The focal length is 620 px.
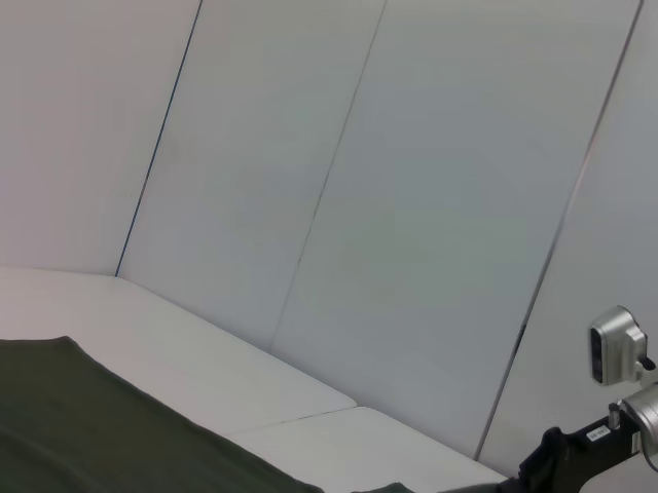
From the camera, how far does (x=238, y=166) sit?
111.7 centimetres

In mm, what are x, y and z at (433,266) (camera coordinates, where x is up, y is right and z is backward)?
(-24, 165, -928)

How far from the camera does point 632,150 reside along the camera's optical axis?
2.682 feet

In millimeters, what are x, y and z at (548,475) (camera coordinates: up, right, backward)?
(-196, 197, -552)

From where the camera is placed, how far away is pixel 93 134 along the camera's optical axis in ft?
3.533

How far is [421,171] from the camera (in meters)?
0.954

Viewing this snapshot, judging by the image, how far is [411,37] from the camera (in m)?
0.988

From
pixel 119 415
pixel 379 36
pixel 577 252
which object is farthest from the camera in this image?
pixel 379 36

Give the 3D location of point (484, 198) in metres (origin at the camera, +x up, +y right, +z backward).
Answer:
(0.074, 0.234, -0.902)

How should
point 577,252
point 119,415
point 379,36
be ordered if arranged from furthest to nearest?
1. point 379,36
2. point 577,252
3. point 119,415

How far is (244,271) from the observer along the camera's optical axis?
3.590ft

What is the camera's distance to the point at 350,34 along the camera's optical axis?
1.042m

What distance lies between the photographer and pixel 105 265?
3.889 ft

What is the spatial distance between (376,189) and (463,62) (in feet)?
0.747

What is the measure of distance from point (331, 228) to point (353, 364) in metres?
0.221

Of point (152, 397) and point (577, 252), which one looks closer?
point (152, 397)

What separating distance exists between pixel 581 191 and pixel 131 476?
25.69 inches

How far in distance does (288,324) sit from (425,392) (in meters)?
0.257

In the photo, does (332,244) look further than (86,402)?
Yes

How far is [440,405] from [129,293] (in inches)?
22.51

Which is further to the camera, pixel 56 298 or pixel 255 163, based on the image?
pixel 255 163

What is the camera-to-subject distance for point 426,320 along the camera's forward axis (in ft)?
3.037

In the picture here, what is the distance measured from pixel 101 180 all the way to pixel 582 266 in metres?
0.801
